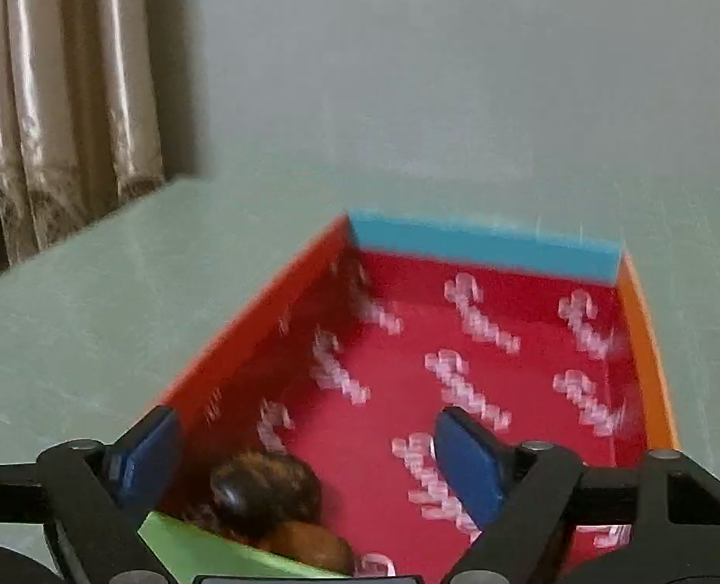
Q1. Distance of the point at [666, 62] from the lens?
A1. roughly 452 mm

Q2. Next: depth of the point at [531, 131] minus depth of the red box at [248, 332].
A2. roughly 291 mm

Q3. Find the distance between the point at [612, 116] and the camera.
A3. roughly 493 mm

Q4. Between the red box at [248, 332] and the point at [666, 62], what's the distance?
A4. roughly 453 mm

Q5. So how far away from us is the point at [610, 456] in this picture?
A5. roughly 236 mm

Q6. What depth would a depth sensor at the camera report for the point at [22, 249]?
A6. roughly 611 mm

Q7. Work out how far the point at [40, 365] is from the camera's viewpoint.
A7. roughly 292 mm

